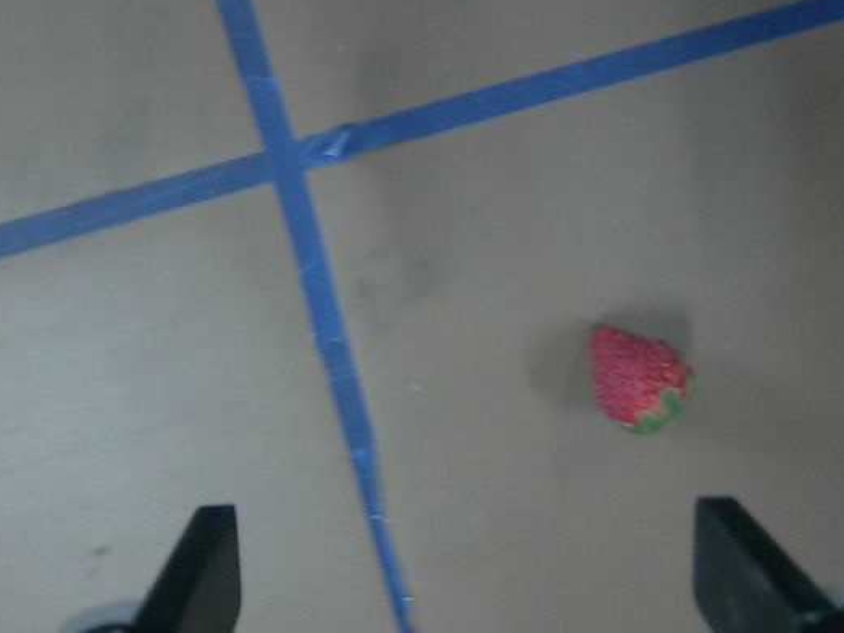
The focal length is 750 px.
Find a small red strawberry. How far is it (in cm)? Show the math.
Pixel: (644, 381)
Endpoints: (595, 369), (689, 400)
Size in the image = √((689 − 595)² + (400 − 369)²) = 99 px
Actual size ≈ 3.0 cm
Distance from the camera = focal length × actual size / size in the image = 750 × 3.0 / 99 = 22.7 cm
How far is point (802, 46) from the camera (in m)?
0.25
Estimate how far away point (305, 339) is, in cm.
24.5
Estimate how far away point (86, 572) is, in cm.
25.1
